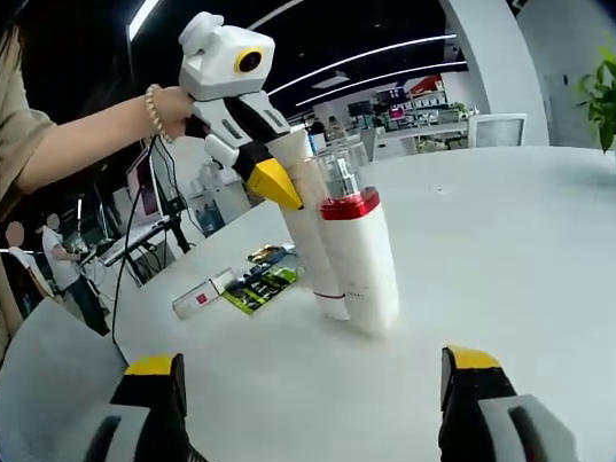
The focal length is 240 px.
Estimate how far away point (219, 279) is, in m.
0.375
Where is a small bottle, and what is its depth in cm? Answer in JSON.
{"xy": [353, 229], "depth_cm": 16.2}
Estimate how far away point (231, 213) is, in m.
3.905
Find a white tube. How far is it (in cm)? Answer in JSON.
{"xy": [289, 149], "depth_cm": 18.1}
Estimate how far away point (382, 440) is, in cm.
11.7
